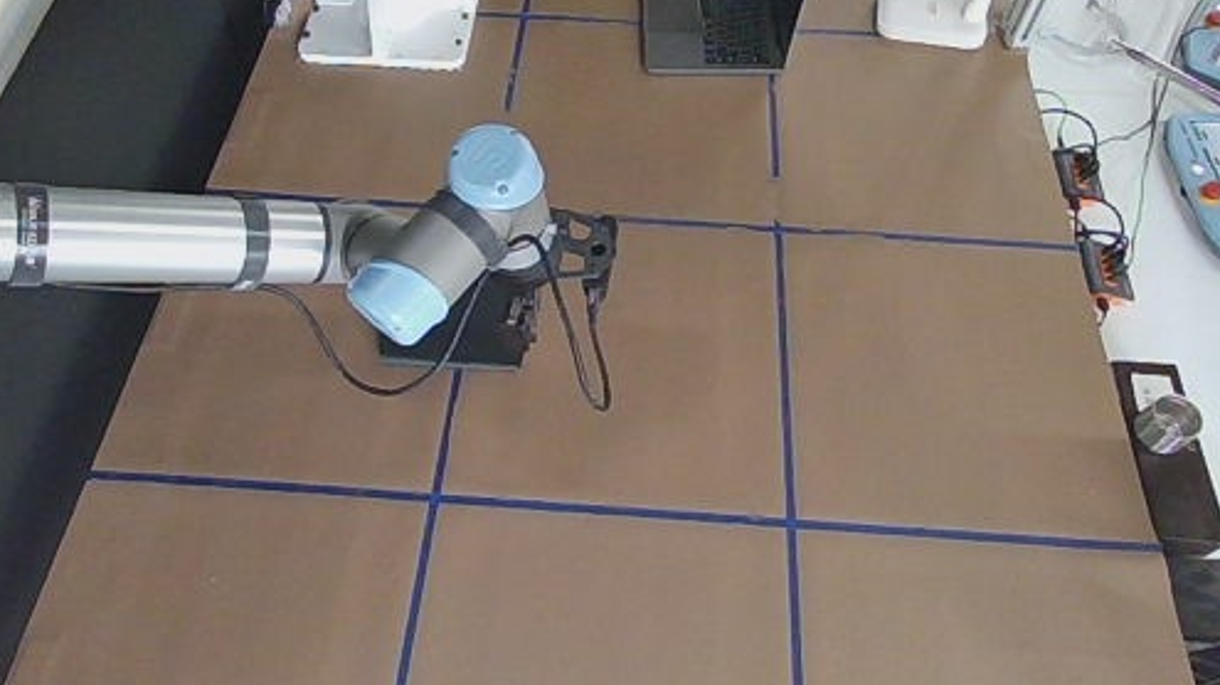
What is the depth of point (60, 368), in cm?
113.2
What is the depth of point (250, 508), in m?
1.02
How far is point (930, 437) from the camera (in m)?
1.06
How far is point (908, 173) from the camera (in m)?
1.30
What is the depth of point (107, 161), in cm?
119.7
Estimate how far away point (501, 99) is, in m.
1.38
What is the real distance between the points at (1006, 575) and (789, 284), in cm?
41.4
